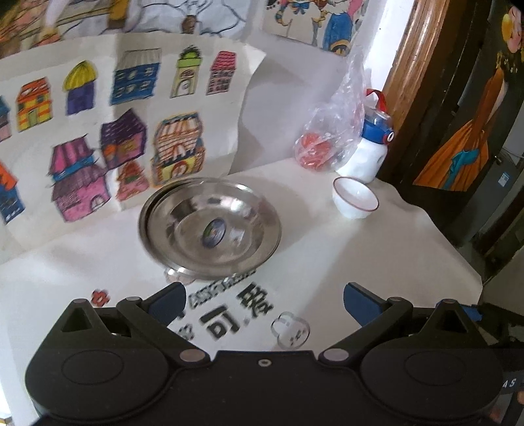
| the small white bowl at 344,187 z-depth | 42 cm |
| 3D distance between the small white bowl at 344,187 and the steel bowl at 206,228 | 26 cm |
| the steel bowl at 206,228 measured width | 16 cm |
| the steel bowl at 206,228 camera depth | 30 cm |
